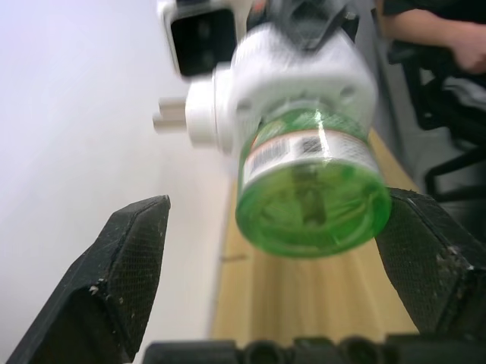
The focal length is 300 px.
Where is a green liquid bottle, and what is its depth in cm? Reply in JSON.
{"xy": [292, 159], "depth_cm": 8.0}
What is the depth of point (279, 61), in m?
0.10
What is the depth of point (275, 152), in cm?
8.3
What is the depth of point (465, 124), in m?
0.90
